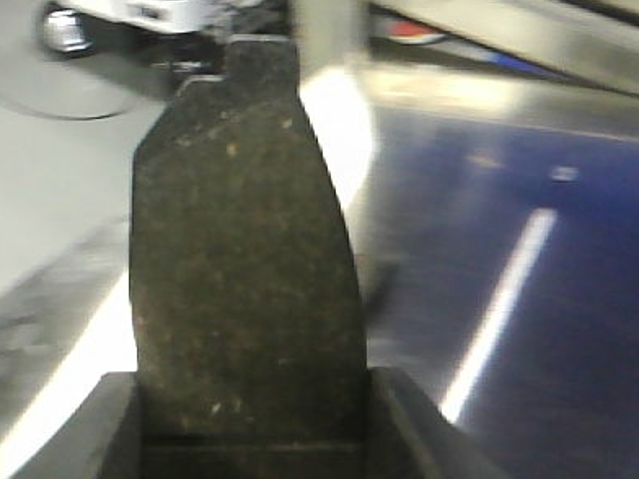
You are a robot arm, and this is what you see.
Camera distance of point (23, 168) in mm? Just the number. -> 2059
What's the camera depth reading for point (543, 365) in mm? Just the number. -> 426
How much distance separates the camera from point (289, 80) in mm? Just the number. -> 122
Distance of point (23, 168) relative to point (543, 365) in mm? Just the number. -> 1878
Need to know if point (610, 152) is further from the camera than point (82, 173). Return a boolean. -> False
